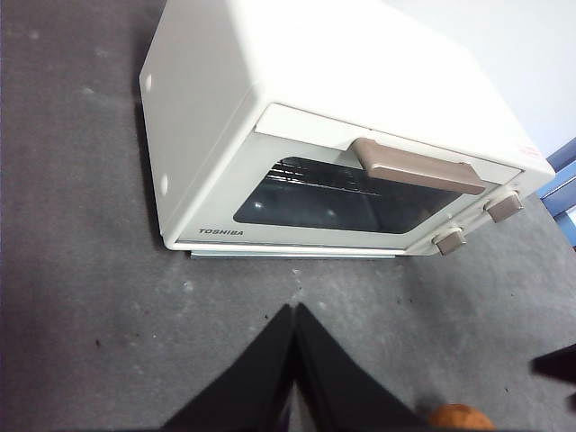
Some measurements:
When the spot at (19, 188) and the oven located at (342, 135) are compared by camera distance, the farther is the spot at (19, 188).
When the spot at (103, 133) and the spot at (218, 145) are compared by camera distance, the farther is the spot at (103, 133).
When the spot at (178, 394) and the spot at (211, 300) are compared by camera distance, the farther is the spot at (211, 300).
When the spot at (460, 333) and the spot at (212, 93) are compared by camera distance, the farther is the spot at (460, 333).
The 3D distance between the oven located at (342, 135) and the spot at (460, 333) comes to 39 centimetres.
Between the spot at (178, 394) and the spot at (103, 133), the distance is 26 centimetres.
